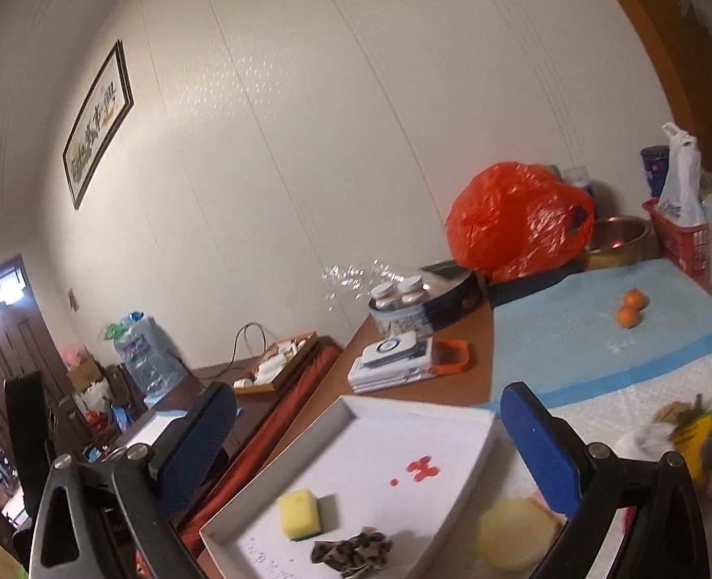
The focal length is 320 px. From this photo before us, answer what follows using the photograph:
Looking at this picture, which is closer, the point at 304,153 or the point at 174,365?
the point at 304,153

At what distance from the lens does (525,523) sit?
0.573 feet

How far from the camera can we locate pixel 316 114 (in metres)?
0.794

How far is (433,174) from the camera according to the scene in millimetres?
758

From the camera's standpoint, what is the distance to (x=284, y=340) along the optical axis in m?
1.154

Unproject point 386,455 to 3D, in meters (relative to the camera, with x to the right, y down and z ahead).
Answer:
(0.037, 0.210, 0.361)

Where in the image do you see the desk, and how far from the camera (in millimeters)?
(409, 391), 474 millimeters

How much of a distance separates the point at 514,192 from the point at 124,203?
5.489ft

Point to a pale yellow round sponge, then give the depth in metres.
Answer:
[518, 540], 0.165 metres

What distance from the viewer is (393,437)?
38.9 centimetres

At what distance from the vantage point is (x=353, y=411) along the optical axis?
18.46 inches

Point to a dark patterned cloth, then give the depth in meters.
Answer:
[354,555], 0.193 meters

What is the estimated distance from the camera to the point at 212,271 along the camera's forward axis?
1171 mm

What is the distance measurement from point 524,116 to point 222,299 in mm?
1220

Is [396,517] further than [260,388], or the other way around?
[260,388]

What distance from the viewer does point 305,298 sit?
105.6 centimetres

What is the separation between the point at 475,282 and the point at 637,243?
14.03 inches

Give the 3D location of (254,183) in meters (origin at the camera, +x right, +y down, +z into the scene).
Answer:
(-0.332, -0.342, 0.952)

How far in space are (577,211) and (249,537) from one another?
71.2 centimetres

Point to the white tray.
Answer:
[480, 437]

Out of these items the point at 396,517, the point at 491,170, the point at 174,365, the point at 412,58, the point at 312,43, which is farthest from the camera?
the point at 174,365
